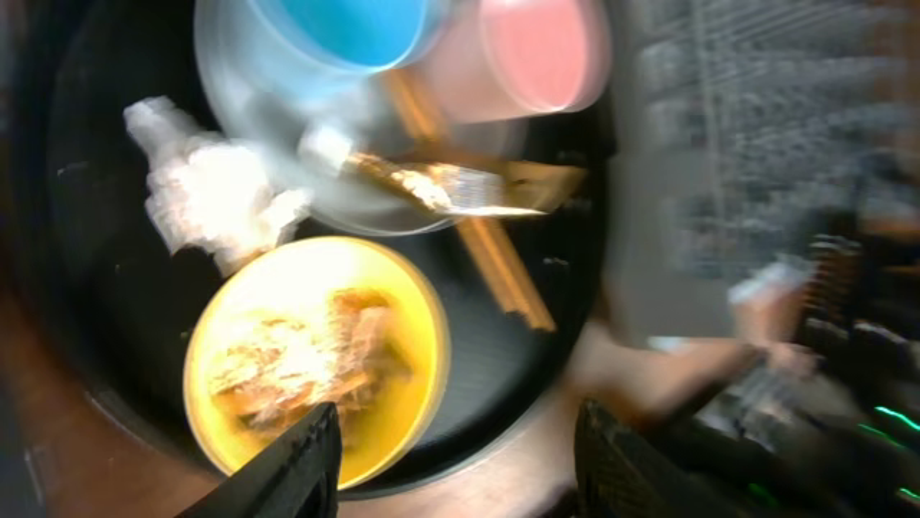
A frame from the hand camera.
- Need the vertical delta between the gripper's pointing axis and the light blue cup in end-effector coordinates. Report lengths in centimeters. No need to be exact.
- The light blue cup is 7 centimetres up.
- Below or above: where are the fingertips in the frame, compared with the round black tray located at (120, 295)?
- The fingertips appear below the round black tray located at (120, 295) in the frame.
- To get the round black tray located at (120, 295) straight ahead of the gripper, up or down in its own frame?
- Move down.
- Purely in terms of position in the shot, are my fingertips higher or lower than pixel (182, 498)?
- In the shot, the fingertips appear higher than pixel (182, 498).
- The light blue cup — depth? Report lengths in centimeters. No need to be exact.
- Depth: 18 centimetres.
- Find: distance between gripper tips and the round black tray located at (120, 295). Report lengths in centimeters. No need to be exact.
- Roughly 20 centimetres.
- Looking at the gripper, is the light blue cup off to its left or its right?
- Easy: left.
